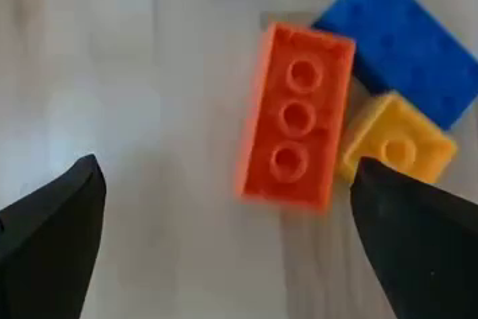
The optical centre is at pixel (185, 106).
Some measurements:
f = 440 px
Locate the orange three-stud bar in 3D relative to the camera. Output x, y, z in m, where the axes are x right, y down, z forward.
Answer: (0.041, 0.003, 0.159)
